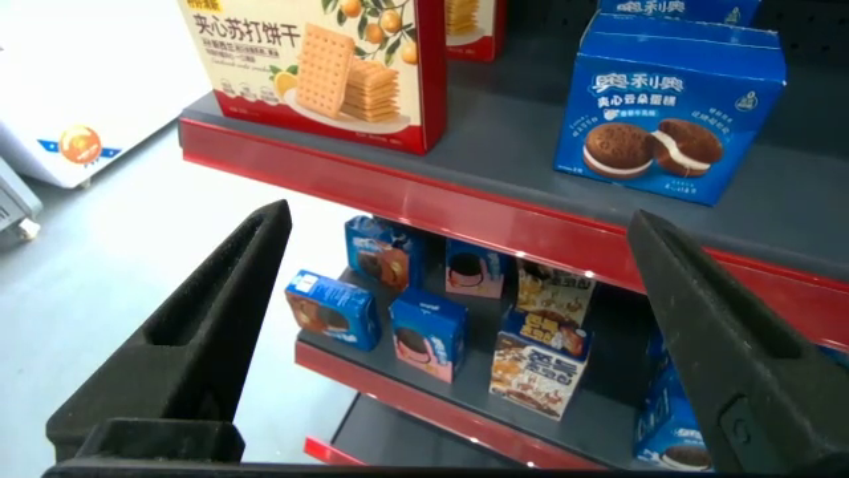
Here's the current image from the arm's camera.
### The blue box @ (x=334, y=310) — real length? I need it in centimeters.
15.2 centimeters

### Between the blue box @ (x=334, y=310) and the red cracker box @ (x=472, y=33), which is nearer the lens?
The red cracker box

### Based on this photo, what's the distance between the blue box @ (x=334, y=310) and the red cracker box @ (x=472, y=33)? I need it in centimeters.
41.3 centimeters

